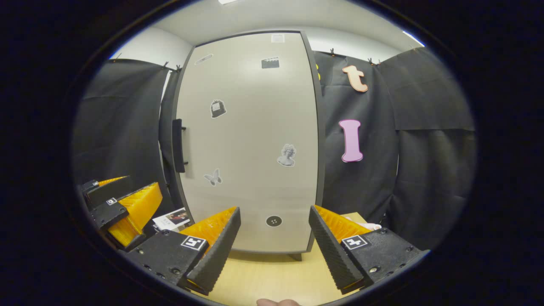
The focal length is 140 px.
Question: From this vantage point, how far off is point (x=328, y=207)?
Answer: 0.757 metres

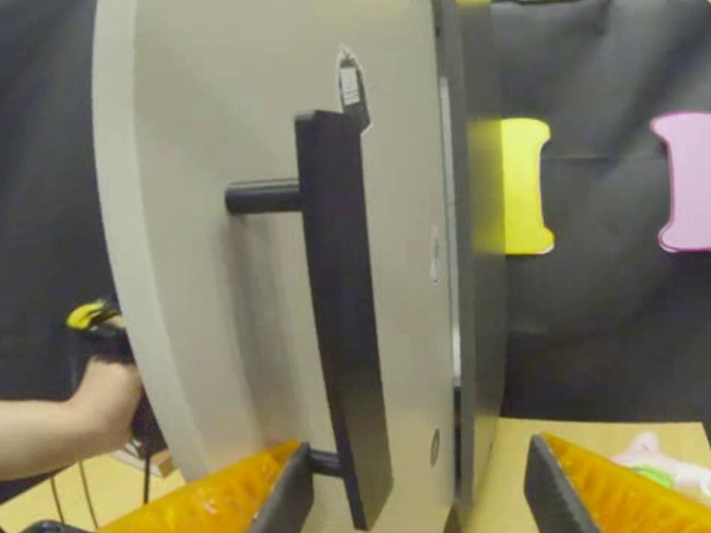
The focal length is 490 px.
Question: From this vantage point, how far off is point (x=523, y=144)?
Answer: 0.737 metres

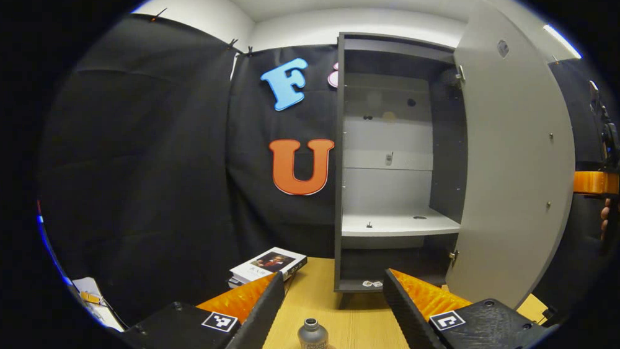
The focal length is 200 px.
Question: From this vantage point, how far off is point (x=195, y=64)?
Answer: 0.715 metres

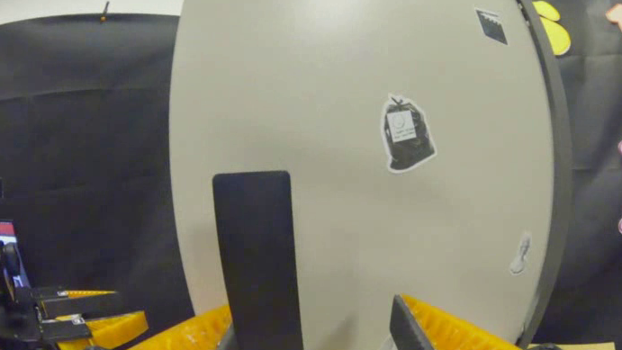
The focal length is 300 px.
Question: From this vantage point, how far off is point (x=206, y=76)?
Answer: 0.132 metres

